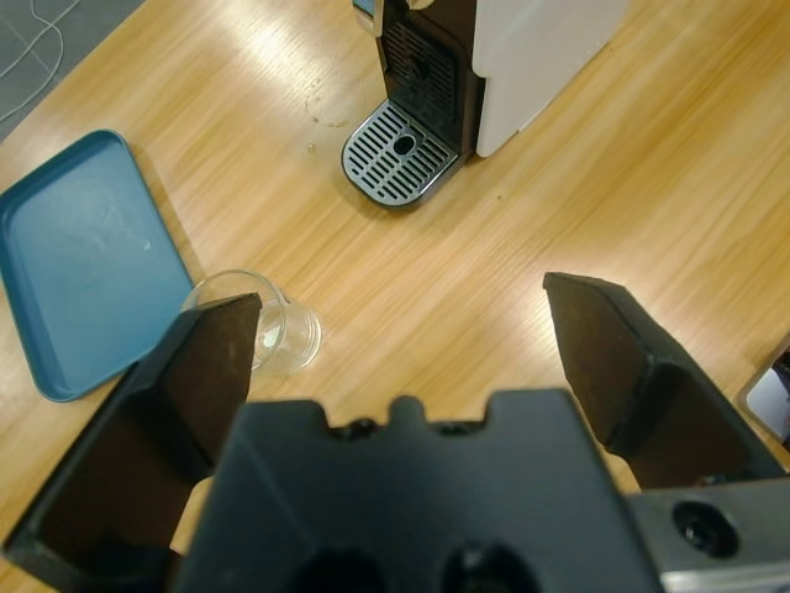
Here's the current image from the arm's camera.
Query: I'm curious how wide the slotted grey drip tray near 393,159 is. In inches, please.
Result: 3.3 in
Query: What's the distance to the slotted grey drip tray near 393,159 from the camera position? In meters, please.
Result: 0.308 m
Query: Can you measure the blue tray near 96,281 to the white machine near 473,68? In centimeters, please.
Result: 37.3 cm
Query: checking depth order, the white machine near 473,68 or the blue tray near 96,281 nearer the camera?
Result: the white machine
